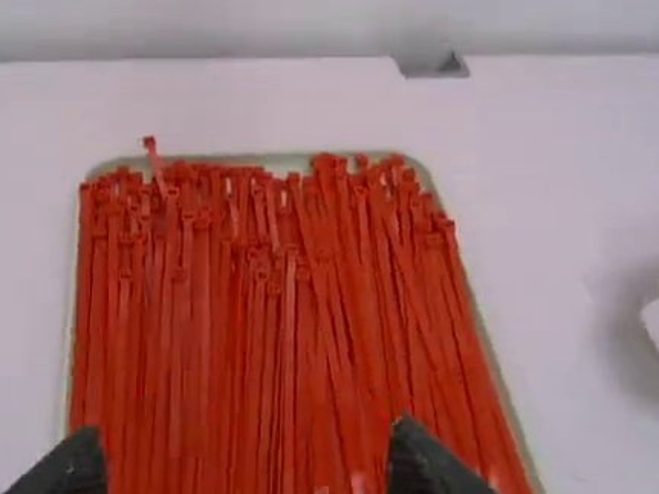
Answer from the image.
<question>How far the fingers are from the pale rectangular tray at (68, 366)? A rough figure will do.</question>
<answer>11 in</answer>
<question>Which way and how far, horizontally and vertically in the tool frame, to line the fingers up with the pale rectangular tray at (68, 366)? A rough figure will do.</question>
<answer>left 4 in, down 6 in</answer>
